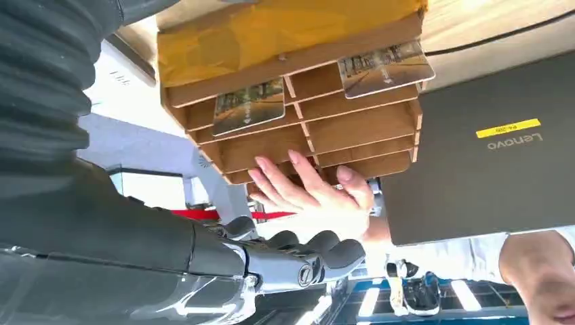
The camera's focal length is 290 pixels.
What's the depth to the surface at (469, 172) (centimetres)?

Looks like 38.0 cm.

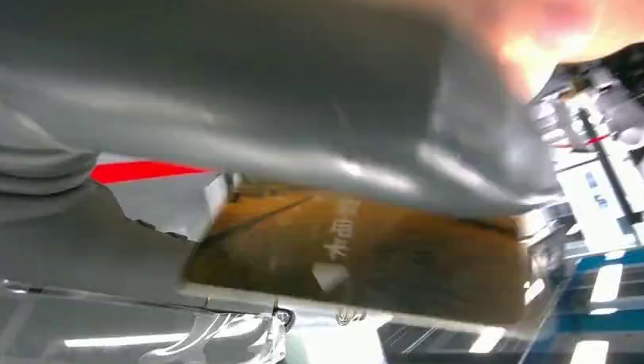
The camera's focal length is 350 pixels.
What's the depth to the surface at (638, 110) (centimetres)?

Looks like 129.9 cm.

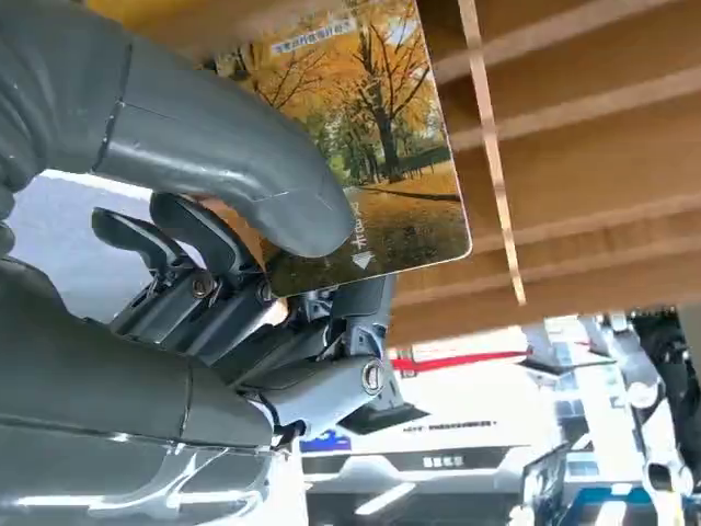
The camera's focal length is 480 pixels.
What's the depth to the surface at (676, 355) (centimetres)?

Looks like 176.8 cm.

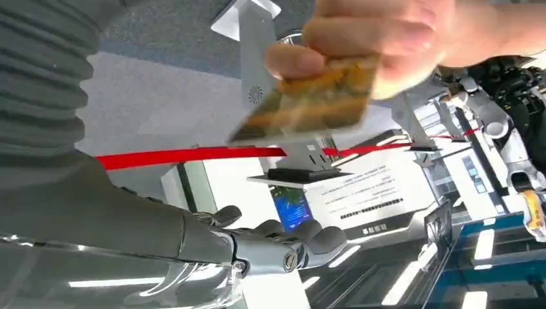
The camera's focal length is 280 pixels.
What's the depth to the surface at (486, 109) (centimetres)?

Looks like 140.6 cm.

